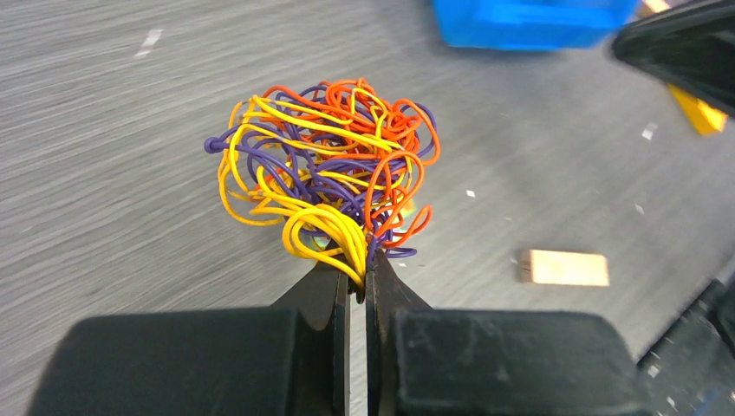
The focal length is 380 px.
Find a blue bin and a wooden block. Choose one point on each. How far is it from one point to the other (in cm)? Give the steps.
Blue bin: pixel (511, 25), depth ~ 26.9 cm
Wooden block: pixel (549, 268), depth ~ 28.0 cm
Gap in the image plane ~ 18.0 cm
Depth gap = 28.0 - 26.9 = 1.1 cm
Straight-line distance = sqrt(gap in the image plane**2 + depth gap**2) = sqrt(18.0**2 + 1.1**2) = 18.0 cm
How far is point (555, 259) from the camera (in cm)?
28.3
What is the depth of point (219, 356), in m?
0.032
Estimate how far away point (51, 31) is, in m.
0.214
